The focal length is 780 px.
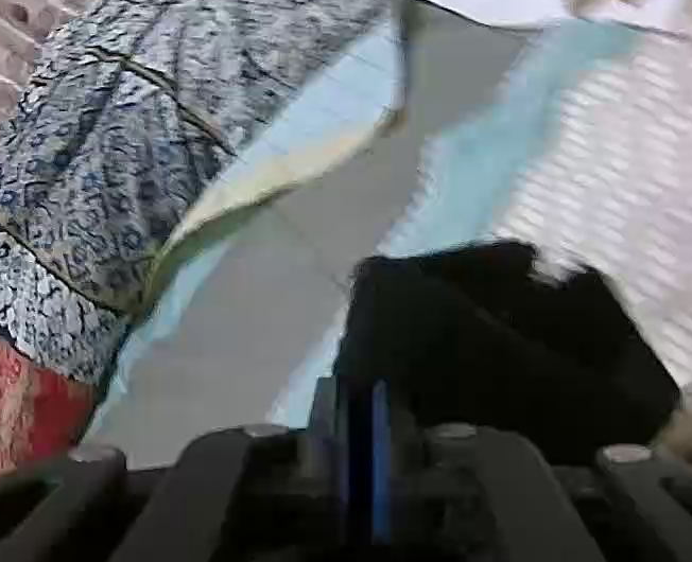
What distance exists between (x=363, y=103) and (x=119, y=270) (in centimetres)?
31.4

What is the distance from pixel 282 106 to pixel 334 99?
0.261 feet

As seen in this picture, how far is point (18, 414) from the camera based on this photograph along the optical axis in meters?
0.742

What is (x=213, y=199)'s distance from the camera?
27.75 inches

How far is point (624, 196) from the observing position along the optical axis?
0.348 meters

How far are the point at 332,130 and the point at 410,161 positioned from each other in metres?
0.129

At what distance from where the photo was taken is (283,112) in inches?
26.75

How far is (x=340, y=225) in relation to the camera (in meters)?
0.550

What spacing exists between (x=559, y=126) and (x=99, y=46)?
0.627 m

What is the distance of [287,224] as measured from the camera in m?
0.617

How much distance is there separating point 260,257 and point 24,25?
0.872m

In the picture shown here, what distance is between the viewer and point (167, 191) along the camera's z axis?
0.769 meters

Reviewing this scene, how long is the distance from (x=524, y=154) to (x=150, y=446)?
0.374 metres

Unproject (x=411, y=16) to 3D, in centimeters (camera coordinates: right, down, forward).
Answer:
(5.4, -21.9, 63.4)

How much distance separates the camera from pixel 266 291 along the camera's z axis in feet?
1.926

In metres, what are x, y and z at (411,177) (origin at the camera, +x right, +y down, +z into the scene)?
(0.042, -0.066, 0.506)

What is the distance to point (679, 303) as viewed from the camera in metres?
0.298

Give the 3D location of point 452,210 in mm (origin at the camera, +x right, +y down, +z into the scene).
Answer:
(61, -40, 452)
